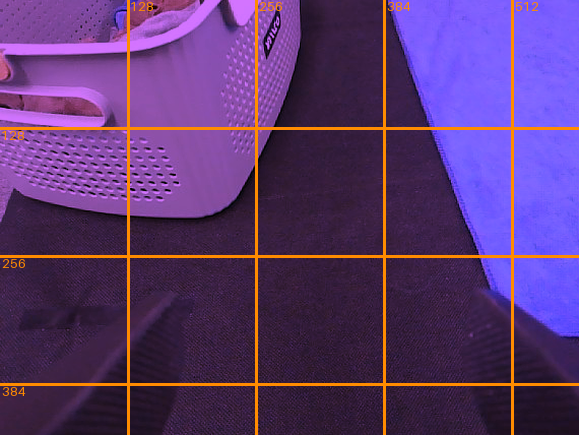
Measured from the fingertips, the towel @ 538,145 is 17.4 in away.
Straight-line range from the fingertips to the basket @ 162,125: 11.5 in.
